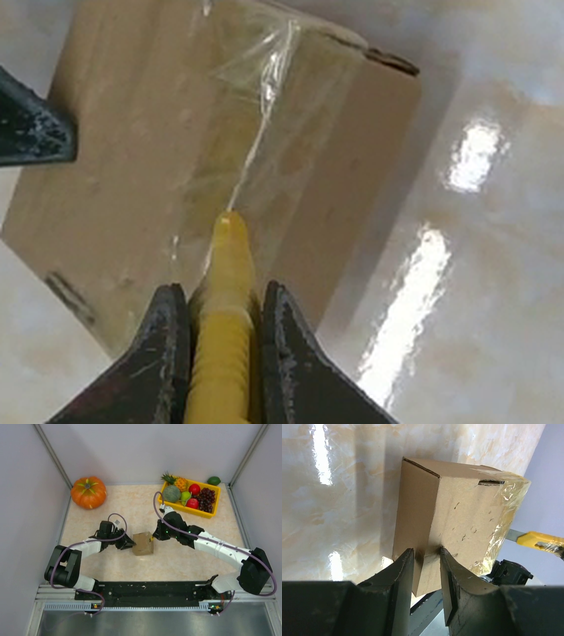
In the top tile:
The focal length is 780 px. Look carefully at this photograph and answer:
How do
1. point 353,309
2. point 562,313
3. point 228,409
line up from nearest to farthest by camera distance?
1. point 228,409
2. point 562,313
3. point 353,309

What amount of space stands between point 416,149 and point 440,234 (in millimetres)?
32

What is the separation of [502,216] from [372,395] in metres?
0.08

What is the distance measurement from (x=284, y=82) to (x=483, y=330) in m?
0.12

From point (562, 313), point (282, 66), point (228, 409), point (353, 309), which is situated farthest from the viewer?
point (353, 309)

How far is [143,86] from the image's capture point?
239 millimetres

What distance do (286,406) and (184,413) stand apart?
12mm

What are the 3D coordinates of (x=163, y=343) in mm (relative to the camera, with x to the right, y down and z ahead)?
(-17, 19, 110)

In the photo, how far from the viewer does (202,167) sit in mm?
226

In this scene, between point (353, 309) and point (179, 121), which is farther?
point (353, 309)

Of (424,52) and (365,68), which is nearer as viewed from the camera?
(365,68)

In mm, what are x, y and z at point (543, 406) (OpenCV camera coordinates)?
(90, 67, 271)

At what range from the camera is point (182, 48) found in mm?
229

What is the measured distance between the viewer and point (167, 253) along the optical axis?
0.23 m

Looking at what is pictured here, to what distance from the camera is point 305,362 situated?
10.5cm

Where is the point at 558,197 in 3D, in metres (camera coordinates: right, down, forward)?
(0.093, -0.005, 0.264)

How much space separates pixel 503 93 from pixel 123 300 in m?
0.14

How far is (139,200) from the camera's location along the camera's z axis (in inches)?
9.38

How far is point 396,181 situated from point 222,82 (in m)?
0.09

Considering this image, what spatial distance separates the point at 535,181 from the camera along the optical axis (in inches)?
10.48

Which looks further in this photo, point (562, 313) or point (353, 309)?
point (353, 309)

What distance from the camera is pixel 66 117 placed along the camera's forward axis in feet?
0.84

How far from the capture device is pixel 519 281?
0.27 m
